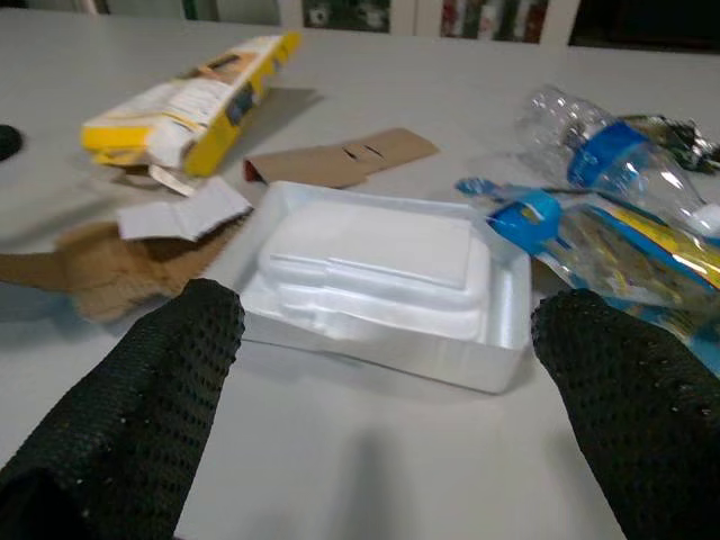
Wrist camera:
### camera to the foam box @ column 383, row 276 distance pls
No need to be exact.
20 centimetres

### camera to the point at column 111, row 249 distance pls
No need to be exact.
25 centimetres

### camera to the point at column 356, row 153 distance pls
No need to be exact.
36 centimetres

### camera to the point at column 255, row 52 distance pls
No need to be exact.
38 centimetres

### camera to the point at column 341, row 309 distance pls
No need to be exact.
20 centimetres

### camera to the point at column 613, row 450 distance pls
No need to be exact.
7 centimetres

